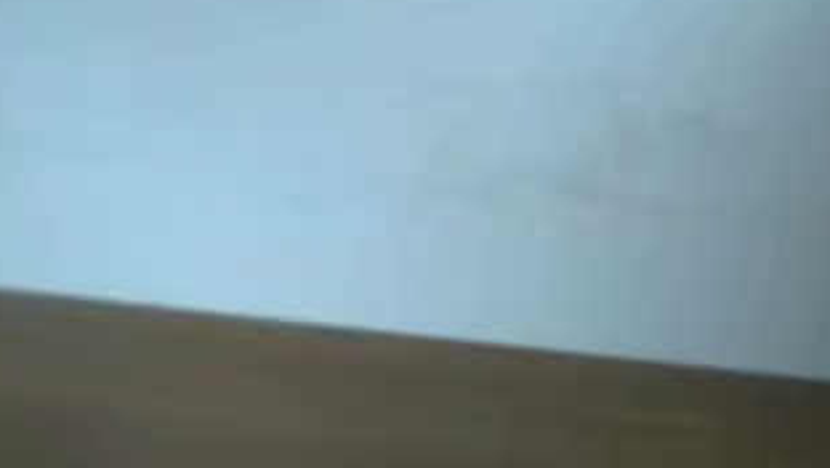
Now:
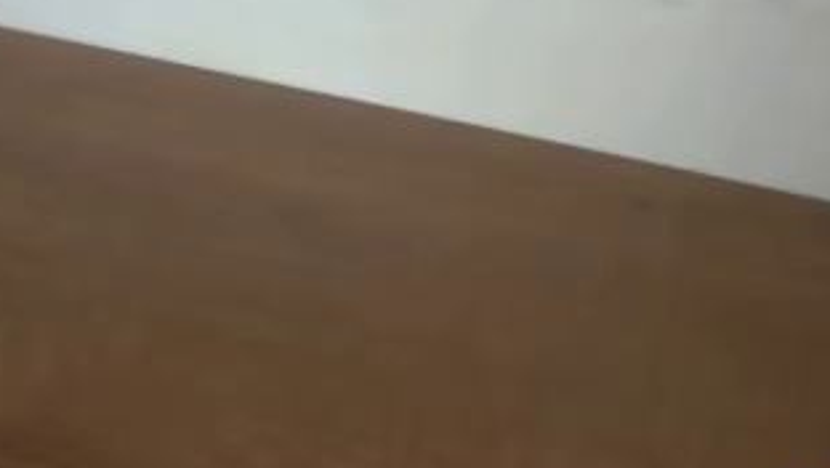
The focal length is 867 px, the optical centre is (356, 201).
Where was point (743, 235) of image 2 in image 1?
[625, 414]
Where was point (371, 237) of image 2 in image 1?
[280, 462]
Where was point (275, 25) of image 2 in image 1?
[184, 257]
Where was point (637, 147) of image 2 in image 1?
[525, 337]
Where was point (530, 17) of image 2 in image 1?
[413, 232]
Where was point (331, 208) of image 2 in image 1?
[243, 435]
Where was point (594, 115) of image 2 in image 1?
[483, 312]
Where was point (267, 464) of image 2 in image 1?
out of view
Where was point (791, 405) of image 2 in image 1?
out of view
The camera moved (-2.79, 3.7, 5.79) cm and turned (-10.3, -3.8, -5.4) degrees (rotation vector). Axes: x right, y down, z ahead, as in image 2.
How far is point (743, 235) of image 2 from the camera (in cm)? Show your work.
Match in image 1: (625, 414)
Lens distortion: small
Without the rotation = (625, 414) rotated by (10.3, 3.8, 5.4) degrees = (666, 284)
Shift in x = 666 - 743 = -77 px
Pixels from centre = 666 - 356 = 310 px
Depth = (focal length * move right - pixels from centre * move ahead) / shift = (867 * (-2.79) - 310 * 5.79) / (-77) = (-2418.93 - 1794.9) / (-77) = -4213.83 / (-77) = 54.7 cm
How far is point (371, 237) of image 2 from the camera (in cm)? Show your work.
Match in image 1: (280, 462)
Lens distortion: small
Without the rotation = (280, 462) rotated by (10.3, 3.8, 5.4) degrees = (323, 293)
Shift in y = 293 - 237 = 56 px
Pixels from centre = 293 - 201 = 92 px
Depth = (focal length * move down - pixels from centre * move ahead) / shift = (867 * 3.7 - 92 * 5.79) / 56 = (3207.9 - 532.68) / 56 = 2675.22 / 56 = 47.8 cm
